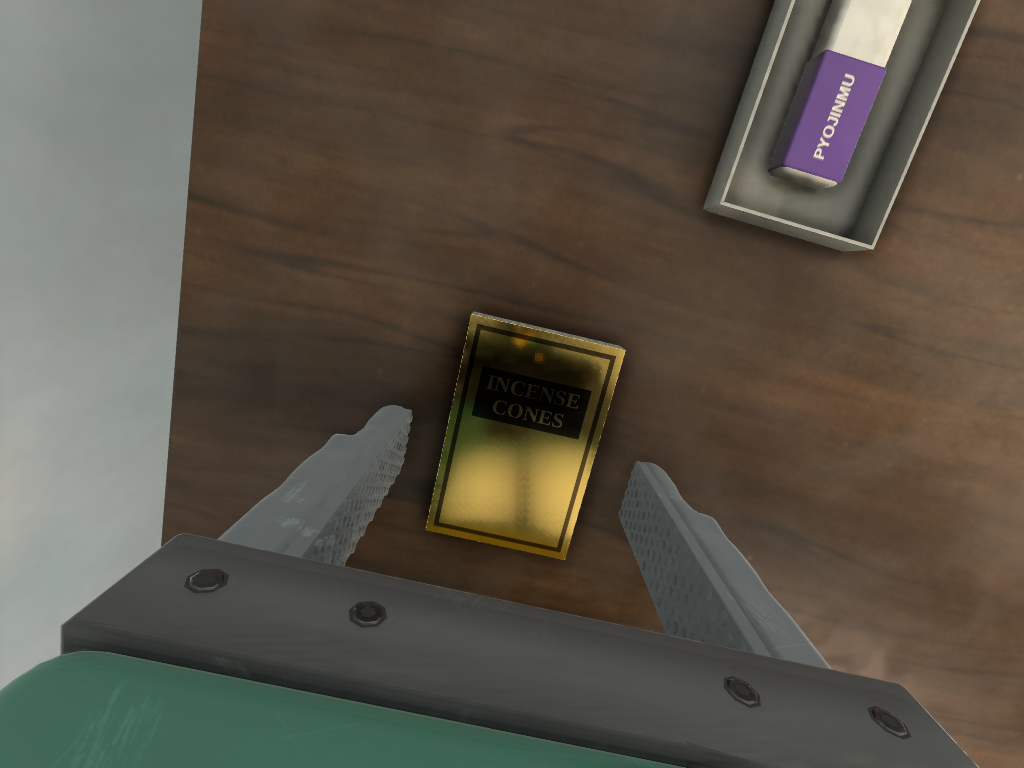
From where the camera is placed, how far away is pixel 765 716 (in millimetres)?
62

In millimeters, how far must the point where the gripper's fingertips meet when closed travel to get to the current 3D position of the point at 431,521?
53

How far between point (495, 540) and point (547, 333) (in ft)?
0.302

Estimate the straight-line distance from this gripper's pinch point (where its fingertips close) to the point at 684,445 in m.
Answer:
0.078

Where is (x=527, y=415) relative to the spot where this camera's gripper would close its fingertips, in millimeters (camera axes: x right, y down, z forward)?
(4, -17, 14)

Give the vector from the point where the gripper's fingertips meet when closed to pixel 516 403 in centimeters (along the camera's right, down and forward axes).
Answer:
(0.0, -2.2, 1.3)

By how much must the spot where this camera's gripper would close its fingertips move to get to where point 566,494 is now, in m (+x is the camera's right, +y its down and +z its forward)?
(0.021, 0.016, 0.021)

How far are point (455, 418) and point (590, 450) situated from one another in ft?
0.187

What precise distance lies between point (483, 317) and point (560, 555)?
4.24 inches

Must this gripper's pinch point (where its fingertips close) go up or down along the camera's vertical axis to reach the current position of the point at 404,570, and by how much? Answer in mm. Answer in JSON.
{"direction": "down", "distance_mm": 57}

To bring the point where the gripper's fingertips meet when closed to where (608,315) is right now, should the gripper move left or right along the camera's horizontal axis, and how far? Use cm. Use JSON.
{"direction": "right", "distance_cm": 3.7}

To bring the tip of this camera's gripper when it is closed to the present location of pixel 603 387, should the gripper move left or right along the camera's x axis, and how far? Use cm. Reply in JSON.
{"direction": "right", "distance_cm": 3.4}

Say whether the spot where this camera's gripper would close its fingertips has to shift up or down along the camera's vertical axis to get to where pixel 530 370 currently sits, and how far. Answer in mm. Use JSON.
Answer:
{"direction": "up", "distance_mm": 36}

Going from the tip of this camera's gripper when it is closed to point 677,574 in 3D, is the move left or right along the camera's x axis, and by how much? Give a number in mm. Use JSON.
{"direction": "right", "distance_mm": 41}

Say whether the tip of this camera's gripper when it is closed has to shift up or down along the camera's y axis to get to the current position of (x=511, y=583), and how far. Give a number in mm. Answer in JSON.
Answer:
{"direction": "down", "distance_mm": 63}

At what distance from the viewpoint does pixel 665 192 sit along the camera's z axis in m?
0.188

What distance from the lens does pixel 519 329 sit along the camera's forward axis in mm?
189

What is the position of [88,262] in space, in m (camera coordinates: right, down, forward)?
(-0.383, -0.110, 0.440)

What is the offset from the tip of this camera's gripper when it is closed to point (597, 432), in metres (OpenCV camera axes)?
(0.033, -0.010, 0.015)

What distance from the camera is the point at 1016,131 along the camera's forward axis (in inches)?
7.15
